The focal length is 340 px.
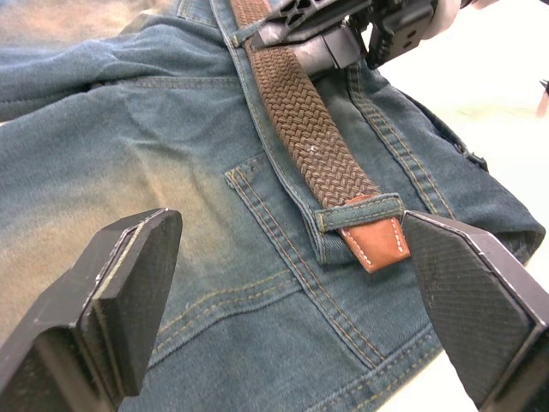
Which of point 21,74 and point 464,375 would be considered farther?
point 21,74

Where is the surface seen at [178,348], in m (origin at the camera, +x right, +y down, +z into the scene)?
(-0.040, 0.060, 0.143)

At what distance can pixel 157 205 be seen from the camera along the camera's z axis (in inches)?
7.33

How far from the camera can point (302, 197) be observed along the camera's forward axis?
177 millimetres

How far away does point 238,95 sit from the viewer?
0.744ft

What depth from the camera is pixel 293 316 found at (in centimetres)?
15.1

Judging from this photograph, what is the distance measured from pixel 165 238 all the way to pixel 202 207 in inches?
3.61

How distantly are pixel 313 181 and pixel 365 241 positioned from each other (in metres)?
0.04

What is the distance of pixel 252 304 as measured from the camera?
0.15 m

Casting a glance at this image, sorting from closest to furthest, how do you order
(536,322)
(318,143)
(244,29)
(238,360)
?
(536,322) → (238,360) → (318,143) → (244,29)

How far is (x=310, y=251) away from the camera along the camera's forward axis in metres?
0.17

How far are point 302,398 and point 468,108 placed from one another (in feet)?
0.76

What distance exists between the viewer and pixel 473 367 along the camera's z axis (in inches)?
2.87

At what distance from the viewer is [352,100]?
22.4 centimetres

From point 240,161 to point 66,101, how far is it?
0.13 m

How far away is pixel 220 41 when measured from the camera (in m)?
0.26

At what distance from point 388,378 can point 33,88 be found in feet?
0.91

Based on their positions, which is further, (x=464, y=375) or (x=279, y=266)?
(x=279, y=266)

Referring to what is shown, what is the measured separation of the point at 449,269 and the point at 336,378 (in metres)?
0.08

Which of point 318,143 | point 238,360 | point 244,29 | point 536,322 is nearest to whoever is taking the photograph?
point 536,322

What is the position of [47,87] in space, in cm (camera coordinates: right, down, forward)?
(-15.6, -8.1, 23.0)

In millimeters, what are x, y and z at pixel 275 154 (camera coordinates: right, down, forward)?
(1, -30, 197)

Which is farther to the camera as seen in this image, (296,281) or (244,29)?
(244,29)
